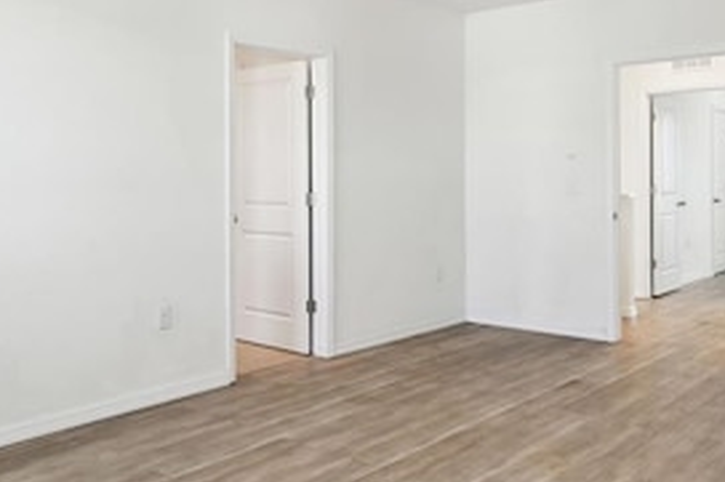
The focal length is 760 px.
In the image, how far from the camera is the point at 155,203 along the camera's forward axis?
4.19 metres

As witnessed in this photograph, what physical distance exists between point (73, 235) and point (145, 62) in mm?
1038

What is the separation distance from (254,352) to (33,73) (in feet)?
8.97

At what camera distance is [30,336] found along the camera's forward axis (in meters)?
3.65

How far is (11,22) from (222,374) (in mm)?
2346

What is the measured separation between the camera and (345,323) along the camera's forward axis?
552 cm

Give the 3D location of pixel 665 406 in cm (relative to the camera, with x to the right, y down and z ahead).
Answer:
(164, 89, 439)

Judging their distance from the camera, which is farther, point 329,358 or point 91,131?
point 329,358

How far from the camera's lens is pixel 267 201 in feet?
18.5

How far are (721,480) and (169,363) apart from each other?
2791 mm

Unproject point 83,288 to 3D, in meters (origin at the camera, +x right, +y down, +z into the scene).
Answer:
(-1.46, 0.24, 3.87)

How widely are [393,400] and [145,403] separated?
1389mm

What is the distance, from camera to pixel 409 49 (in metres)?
5.96

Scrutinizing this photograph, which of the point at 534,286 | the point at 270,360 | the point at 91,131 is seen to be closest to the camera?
the point at 91,131

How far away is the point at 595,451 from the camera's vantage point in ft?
12.0

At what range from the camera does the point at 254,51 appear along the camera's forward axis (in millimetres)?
5032

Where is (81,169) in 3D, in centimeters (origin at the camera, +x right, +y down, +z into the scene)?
(-147, -38, 381)

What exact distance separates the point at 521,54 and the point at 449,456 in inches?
149

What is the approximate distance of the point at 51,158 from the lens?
12.1ft

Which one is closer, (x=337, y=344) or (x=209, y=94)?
(x=209, y=94)

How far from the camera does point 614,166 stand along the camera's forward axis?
19.3 feet

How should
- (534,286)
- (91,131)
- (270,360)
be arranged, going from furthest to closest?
(534,286), (270,360), (91,131)

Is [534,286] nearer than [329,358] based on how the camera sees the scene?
No
